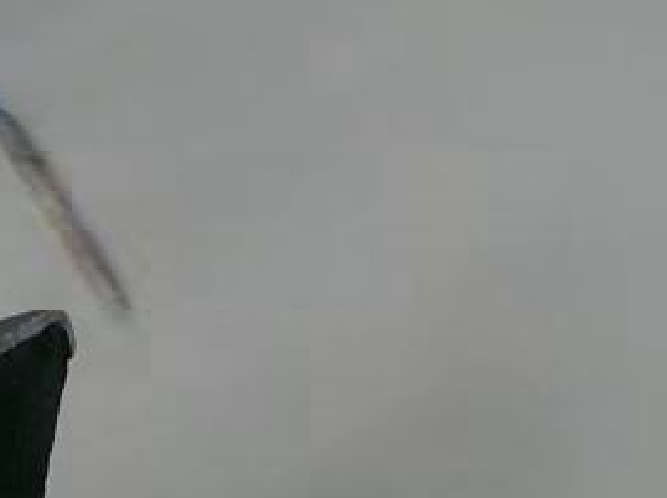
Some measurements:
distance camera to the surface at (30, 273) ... 174 millimetres.
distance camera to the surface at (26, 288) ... 172 millimetres.
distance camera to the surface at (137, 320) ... 167 millimetres.
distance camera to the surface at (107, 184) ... 188 millimetres.
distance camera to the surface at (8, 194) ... 186 millimetres.
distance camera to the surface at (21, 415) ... 85 millimetres.
